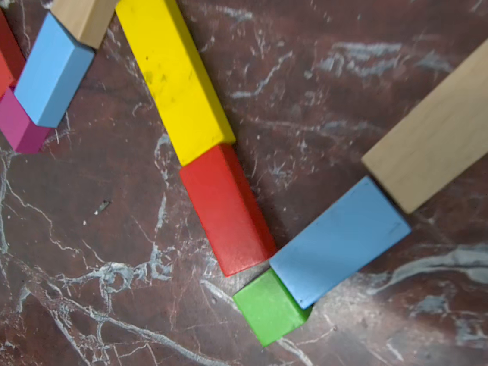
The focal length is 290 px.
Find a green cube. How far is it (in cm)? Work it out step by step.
Position in the image: (270, 304)
Opposite edges: (253, 280), (290, 332)
Size in pixels = sqrt((290 - 253)^2 + (332 - 280)^2) = 64 px
Real size: about 3.1 cm
Distance from the camera = focal length * real size / size in pixels = 290 * 3.1 / 64 = 14.0 cm
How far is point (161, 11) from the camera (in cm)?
14.8
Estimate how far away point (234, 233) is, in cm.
15.1
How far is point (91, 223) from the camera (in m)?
0.21
